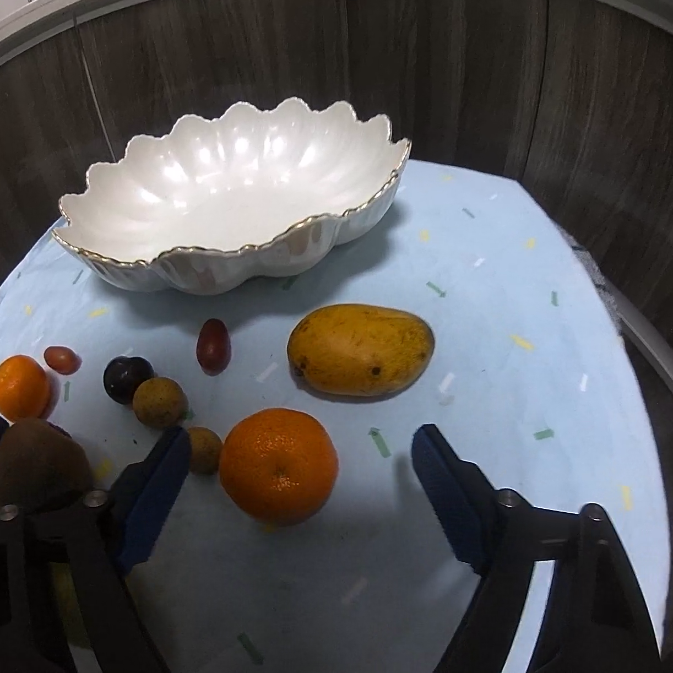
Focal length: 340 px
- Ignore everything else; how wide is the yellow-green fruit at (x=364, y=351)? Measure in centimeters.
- Roughly 4.4 cm.
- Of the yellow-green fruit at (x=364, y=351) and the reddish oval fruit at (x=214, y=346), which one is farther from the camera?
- The more distant is the reddish oval fruit.
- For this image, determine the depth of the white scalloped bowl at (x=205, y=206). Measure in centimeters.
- The camera is 29.0 cm from the white scalloped bowl at (x=205, y=206).
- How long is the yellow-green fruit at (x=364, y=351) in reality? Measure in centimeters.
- 7.0 cm end to end.
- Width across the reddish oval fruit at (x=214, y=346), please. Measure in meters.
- That'd be about 0.019 m.
